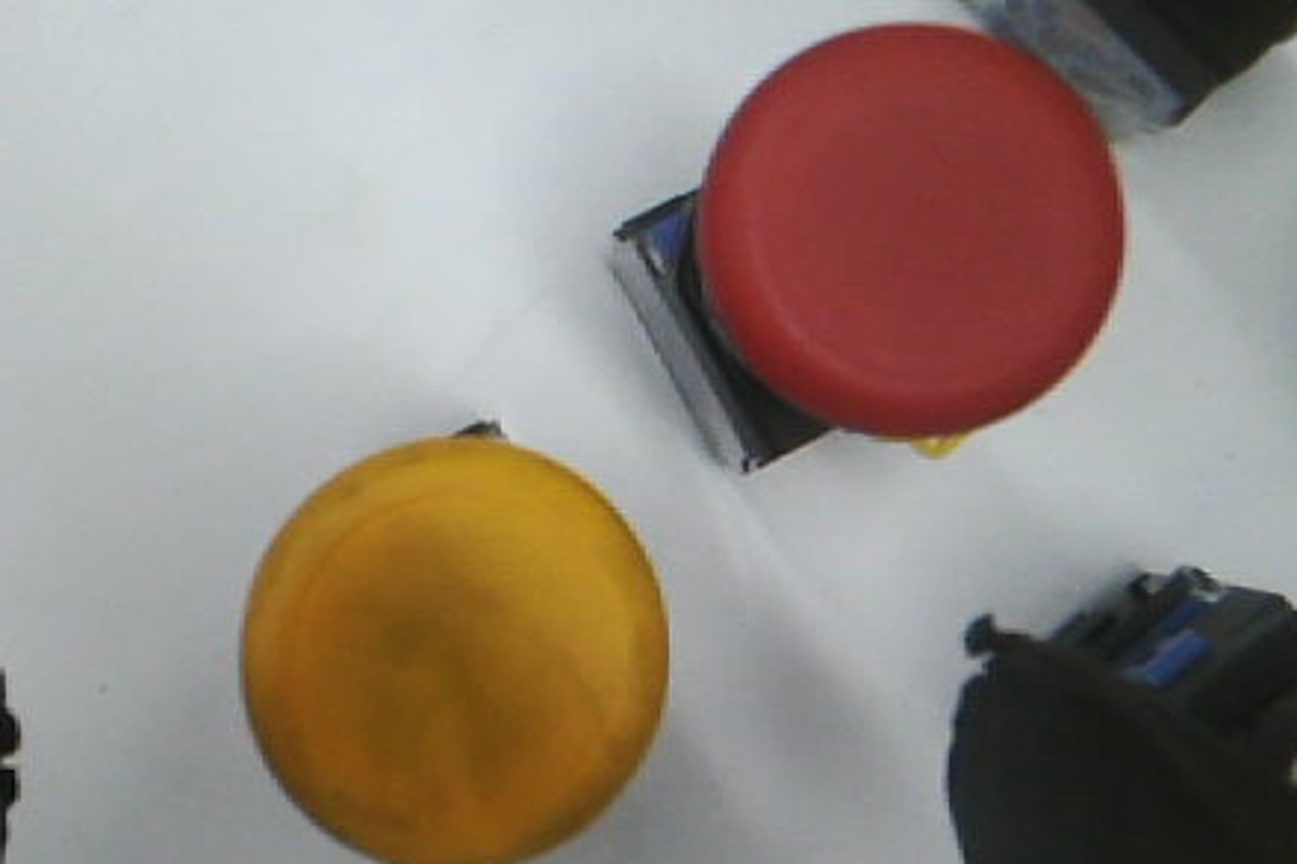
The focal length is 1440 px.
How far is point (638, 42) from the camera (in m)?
0.206
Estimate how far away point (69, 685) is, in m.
0.199
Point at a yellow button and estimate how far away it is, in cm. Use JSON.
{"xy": [458, 632], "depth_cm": 12.7}
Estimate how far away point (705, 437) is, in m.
0.202
